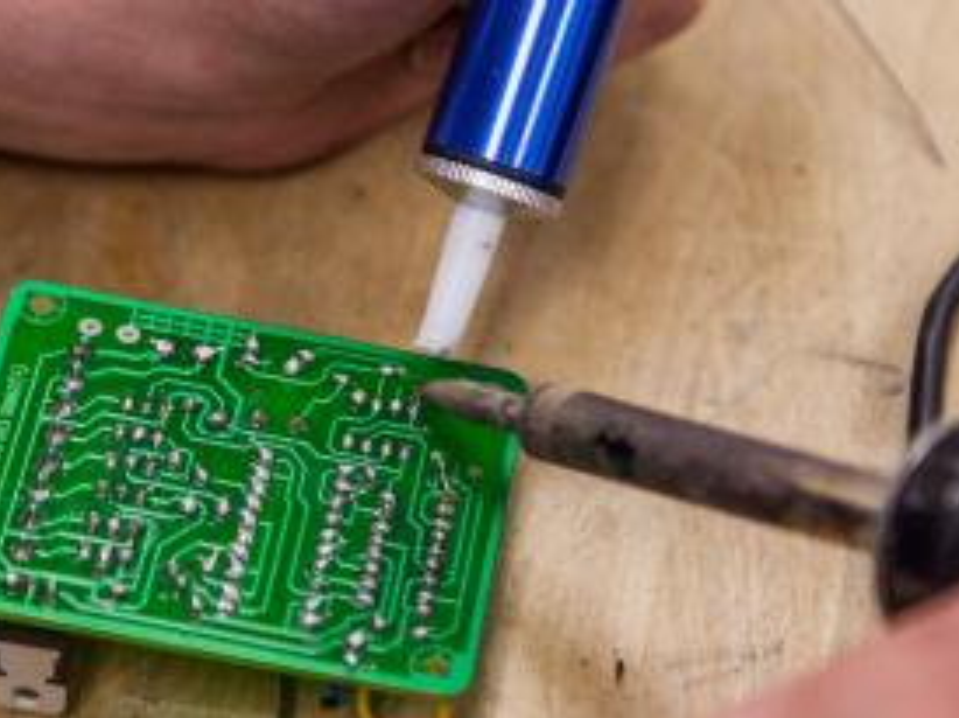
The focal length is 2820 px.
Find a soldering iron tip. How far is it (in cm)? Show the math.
Location: (477, 401)
Edge pixels: (425, 390), (523, 411)
Size in pixels = √((523 − 425)² + (411 − 390)²) = 100 px
Real size ≈ 1.3 cm
Depth = focal length × real size / size in pixels = 2820 × 1.3 / 100 = 36.7 cm
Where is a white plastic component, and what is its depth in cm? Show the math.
Location: (460, 271)
Edge pixels: (435, 351), (488, 194)
Size in pixels = √((488 − 435)² + (351 − 194)²) = 166 px
Real size ≈ 2.3 cm
Depth = focal length × real size / size in pixels = 2820 × 2.3 / 166 = 39.1 cm
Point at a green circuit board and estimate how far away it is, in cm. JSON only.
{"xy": [222, 492], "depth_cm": 37.6}
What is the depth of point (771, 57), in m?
0.44
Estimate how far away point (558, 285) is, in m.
0.42
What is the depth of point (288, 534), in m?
0.37
